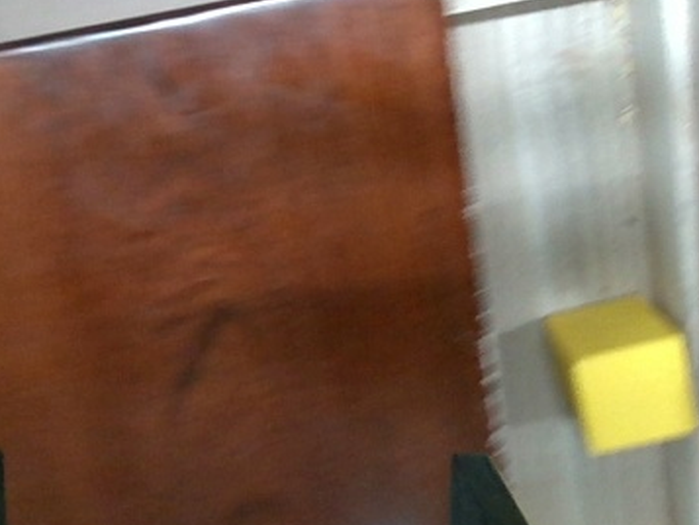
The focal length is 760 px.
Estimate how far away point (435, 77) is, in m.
0.27
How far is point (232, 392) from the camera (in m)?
0.31
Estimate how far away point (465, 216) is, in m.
0.28
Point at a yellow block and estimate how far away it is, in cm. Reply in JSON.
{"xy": [619, 351], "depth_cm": 34.0}
